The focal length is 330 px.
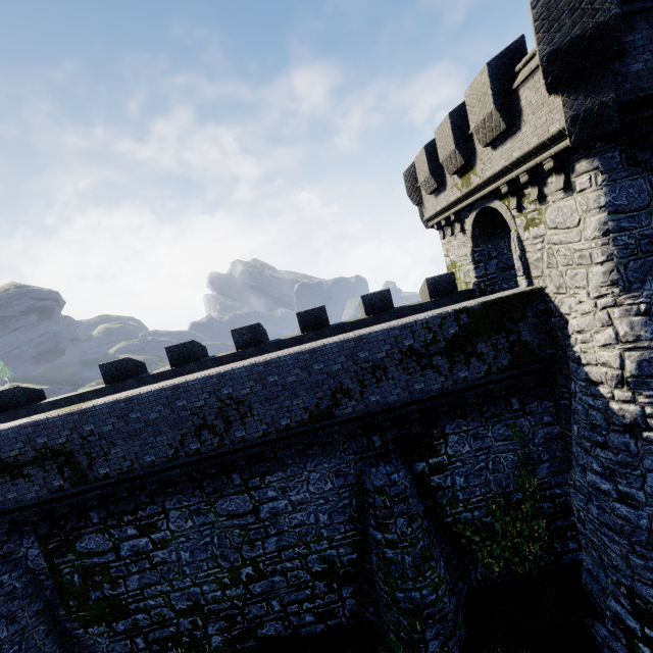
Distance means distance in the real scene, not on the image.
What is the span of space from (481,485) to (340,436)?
5386mm

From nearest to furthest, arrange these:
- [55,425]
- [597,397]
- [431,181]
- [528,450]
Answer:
1. [597,397]
2. [55,425]
3. [528,450]
4. [431,181]

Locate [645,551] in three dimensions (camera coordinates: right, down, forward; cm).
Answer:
(821, 579, 841)

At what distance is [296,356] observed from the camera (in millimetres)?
10406

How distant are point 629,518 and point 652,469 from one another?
5.25 feet

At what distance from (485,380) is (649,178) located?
21.4 ft

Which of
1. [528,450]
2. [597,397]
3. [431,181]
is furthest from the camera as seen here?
[431,181]

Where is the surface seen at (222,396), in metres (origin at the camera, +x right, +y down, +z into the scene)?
(-3.31, 2.23, 10.43)

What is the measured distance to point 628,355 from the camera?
7.89 meters

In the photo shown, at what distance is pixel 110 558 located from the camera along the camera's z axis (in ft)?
37.2

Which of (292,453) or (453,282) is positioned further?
(453,282)

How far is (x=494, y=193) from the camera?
38.5ft

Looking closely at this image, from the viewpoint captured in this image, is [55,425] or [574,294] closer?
[574,294]

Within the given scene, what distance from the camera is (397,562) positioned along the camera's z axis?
33.8 ft

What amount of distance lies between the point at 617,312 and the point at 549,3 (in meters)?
7.06

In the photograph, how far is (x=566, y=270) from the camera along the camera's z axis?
9.38 metres

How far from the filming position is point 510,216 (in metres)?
11.1

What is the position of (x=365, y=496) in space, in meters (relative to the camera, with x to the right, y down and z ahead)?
(1.33, 5.76, 11.06)

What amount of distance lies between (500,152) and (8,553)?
20950 mm

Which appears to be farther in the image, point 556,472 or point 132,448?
point 556,472

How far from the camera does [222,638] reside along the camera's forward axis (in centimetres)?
1180

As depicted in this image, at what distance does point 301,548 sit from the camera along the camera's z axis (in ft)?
38.0

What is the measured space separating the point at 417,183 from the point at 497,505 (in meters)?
14.8
